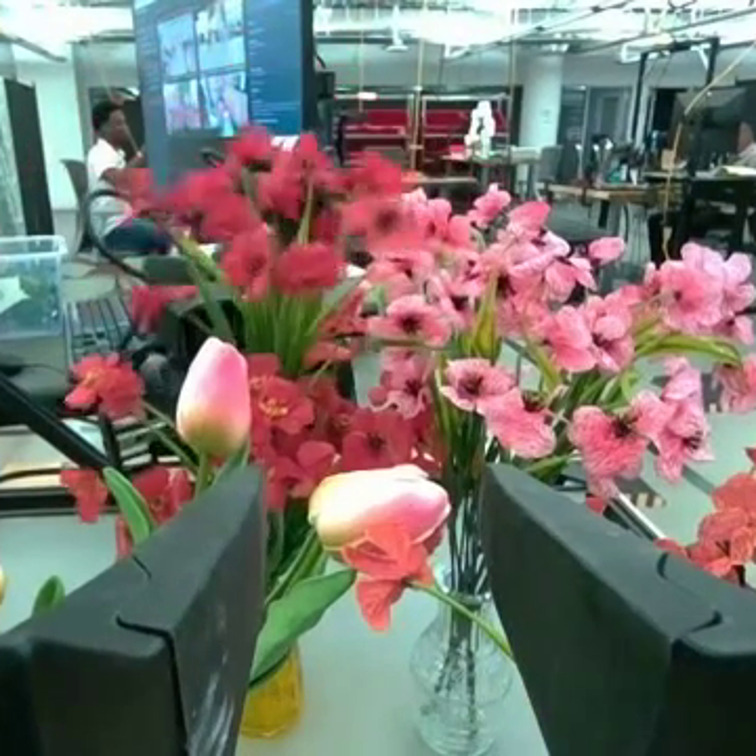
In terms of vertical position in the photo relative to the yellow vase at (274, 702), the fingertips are further up.
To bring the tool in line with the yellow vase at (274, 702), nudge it left.
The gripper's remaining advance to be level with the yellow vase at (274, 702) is 27.5 cm.
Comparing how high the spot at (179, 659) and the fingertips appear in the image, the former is lower.
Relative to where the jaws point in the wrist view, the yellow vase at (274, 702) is 32.8 cm down.
